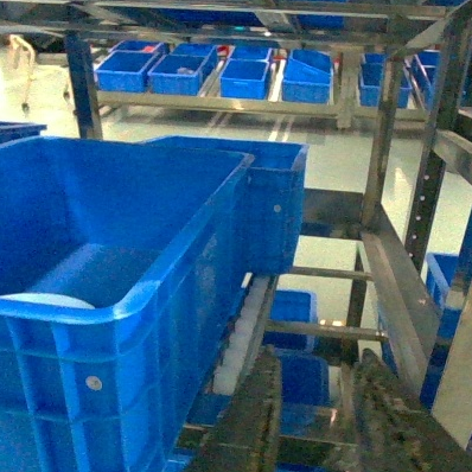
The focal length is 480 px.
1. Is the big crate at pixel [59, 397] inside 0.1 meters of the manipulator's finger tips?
nope
